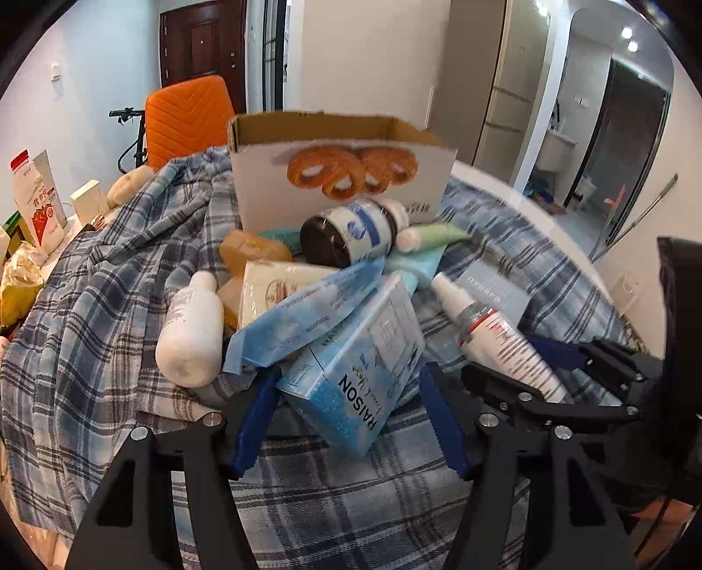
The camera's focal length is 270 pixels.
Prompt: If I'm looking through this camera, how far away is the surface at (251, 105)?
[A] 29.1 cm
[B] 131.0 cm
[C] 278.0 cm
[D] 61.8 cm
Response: [C]

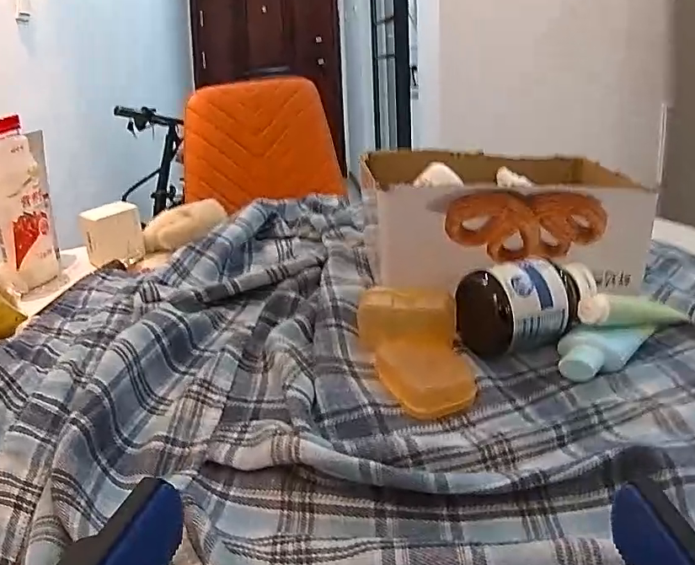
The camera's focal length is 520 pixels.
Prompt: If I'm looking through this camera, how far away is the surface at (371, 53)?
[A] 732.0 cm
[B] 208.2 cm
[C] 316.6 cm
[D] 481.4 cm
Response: [C]

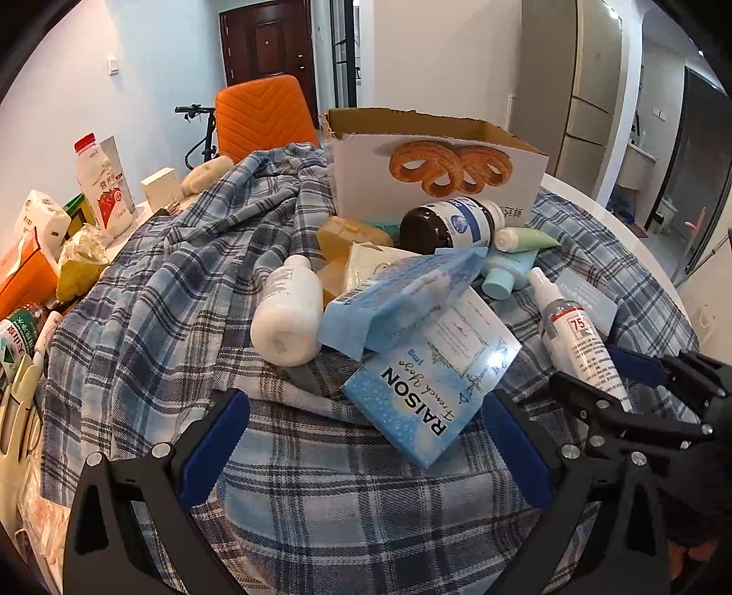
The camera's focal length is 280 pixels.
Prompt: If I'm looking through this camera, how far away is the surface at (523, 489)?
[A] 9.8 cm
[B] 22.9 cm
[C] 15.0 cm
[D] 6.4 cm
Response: [D]

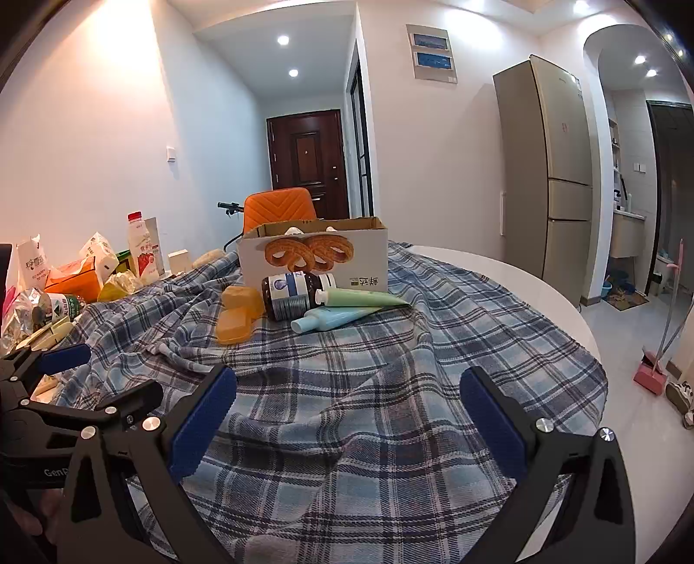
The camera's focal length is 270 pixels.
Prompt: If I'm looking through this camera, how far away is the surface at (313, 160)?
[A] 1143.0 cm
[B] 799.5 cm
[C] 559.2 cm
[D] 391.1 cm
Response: [D]

